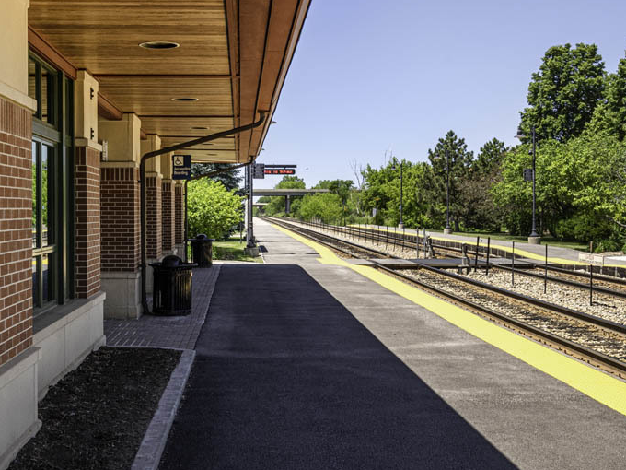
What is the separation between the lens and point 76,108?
951 centimetres

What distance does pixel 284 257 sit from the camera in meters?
32.4

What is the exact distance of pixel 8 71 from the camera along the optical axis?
5566 mm

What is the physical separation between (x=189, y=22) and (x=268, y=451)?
14.0 feet

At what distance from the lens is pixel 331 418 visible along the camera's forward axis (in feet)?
22.9

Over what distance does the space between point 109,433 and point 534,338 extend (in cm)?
793

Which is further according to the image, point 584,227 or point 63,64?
point 584,227

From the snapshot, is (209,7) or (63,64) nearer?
(209,7)

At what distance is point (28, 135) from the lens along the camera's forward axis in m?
6.05

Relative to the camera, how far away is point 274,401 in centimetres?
759

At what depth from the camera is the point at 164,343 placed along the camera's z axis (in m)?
10.5

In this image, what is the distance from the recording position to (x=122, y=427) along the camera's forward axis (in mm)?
6283

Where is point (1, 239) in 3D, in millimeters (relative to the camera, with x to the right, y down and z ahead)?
(-2382, 32, 5251)

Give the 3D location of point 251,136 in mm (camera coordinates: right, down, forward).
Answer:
(-1797, -2850, 20602)

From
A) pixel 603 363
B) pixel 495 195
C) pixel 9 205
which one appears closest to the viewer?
pixel 9 205

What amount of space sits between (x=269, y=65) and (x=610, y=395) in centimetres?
568

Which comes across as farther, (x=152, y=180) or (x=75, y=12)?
(x=152, y=180)

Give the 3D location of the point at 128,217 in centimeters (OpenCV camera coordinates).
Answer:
(-356, -35, 1343)

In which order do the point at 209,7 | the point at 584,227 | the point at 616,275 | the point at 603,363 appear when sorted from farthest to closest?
the point at 584,227 → the point at 616,275 → the point at 603,363 → the point at 209,7

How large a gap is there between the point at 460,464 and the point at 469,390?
8.20ft

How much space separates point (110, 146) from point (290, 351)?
612cm

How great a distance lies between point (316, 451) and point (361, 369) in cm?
327

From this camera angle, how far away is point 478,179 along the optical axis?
219ft
